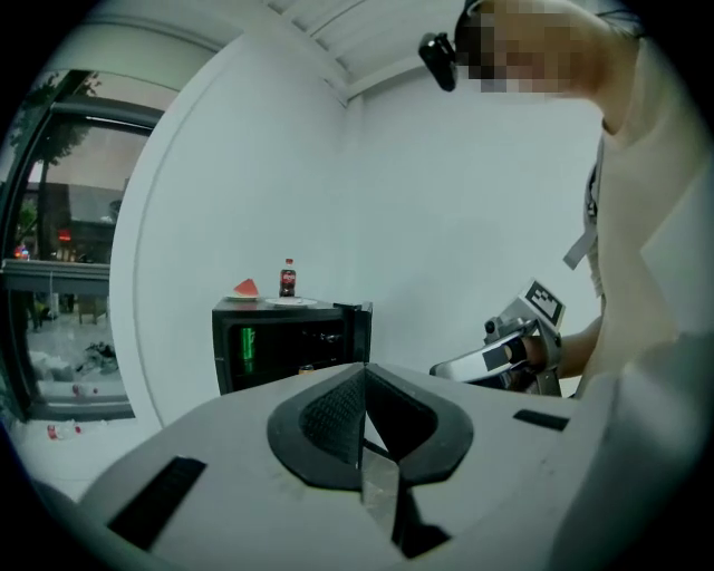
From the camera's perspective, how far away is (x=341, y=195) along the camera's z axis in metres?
0.954

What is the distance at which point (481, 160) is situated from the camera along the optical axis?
1.971 feet

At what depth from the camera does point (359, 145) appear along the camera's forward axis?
969mm

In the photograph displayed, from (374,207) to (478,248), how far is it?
1.857ft

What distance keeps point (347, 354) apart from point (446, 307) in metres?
0.465

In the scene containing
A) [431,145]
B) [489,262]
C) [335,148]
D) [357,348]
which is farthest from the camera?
[335,148]

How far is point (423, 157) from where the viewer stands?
2.460 ft

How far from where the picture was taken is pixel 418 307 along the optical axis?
2.439 feet

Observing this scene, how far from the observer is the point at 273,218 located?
24.80 inches

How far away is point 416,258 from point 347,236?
40.9 cm

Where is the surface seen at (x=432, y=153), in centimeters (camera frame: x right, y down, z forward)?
(37.8, -69.8, 72.5)

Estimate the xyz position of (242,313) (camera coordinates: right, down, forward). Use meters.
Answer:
(-0.260, 0.065, 0.323)

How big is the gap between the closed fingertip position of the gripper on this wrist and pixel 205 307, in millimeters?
645

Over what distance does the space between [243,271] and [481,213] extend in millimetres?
991

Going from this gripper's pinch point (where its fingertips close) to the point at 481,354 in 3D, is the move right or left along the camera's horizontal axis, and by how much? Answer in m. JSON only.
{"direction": "right", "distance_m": 0.108}

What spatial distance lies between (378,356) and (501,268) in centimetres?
70.0

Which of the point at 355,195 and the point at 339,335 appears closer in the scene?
the point at 339,335

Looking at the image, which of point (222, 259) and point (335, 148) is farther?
point (335, 148)

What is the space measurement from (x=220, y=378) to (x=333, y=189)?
99.7 cm

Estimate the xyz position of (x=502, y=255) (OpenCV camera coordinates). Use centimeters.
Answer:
(57.7, -11.6, 56.6)

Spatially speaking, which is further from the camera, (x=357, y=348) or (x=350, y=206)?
(x=350, y=206)

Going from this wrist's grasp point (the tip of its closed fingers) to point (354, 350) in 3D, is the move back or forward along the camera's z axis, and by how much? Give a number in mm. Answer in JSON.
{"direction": "forward", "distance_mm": 372}

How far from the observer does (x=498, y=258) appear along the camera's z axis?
57.5 cm

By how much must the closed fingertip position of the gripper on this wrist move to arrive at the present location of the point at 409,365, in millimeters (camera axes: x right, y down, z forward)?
(225, 334, 634)

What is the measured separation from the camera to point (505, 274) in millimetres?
557

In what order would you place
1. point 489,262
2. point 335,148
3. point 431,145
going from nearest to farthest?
point 489,262, point 431,145, point 335,148

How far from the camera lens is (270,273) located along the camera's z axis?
0.620 meters
